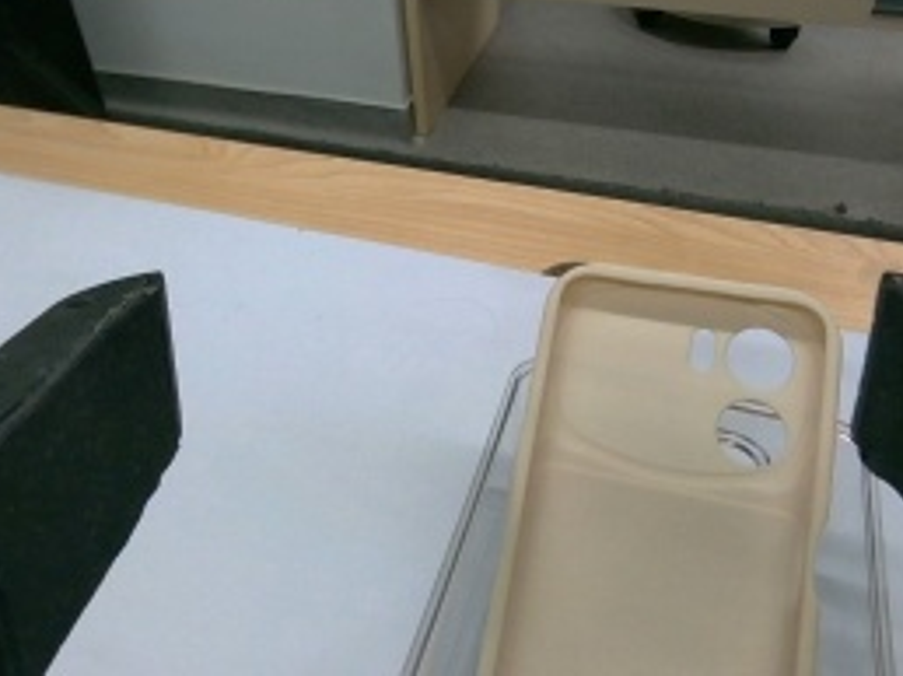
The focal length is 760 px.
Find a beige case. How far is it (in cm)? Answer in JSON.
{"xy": [677, 439], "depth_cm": 21.1}
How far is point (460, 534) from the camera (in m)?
0.264
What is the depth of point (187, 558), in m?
0.262
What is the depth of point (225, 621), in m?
0.245
